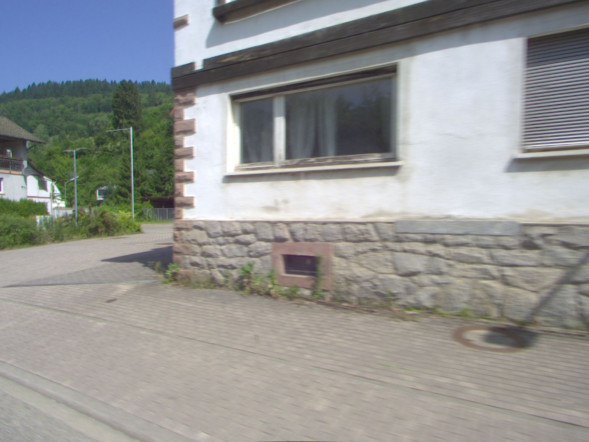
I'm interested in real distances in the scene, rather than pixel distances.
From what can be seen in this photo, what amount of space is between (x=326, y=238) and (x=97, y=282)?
5.16 meters

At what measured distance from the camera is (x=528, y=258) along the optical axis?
4.28 meters

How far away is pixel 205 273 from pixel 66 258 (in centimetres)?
796

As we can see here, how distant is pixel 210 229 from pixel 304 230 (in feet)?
6.28

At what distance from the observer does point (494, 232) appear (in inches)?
176

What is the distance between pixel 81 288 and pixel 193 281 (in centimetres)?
239

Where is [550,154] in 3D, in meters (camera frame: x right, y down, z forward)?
(2.98, -0.75, 4.21)

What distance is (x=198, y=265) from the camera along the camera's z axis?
678 cm

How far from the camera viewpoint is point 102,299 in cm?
634

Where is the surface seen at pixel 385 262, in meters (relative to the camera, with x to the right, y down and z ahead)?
(1.30, 0.56, 5.10)

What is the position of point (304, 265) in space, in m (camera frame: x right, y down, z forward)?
(0.18, 0.72, 6.07)

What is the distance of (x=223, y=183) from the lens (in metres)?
6.53

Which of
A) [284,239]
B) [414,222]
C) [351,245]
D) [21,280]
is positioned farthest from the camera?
[21,280]

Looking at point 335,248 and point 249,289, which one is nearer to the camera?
point 335,248

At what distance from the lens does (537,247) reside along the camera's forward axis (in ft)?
13.9

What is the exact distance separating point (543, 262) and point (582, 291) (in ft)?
1.56

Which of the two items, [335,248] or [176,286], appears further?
[176,286]

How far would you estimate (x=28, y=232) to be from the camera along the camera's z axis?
57.6 ft

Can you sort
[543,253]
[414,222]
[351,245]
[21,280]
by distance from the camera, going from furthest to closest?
[21,280], [351,245], [414,222], [543,253]

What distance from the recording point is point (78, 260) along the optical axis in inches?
450

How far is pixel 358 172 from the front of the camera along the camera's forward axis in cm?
532

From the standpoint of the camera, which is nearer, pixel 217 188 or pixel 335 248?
pixel 335 248

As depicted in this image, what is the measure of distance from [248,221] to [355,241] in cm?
194
